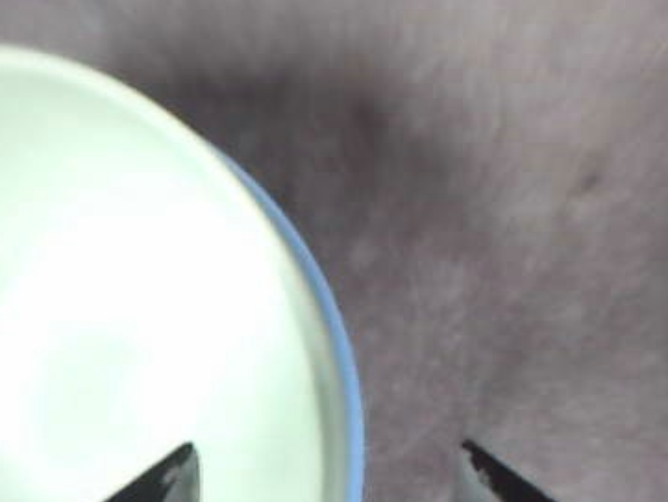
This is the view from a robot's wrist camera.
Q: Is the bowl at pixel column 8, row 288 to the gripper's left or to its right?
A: Left
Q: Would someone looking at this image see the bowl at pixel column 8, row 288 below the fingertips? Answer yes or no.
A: No
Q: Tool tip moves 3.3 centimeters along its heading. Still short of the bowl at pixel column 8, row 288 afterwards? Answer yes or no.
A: Yes
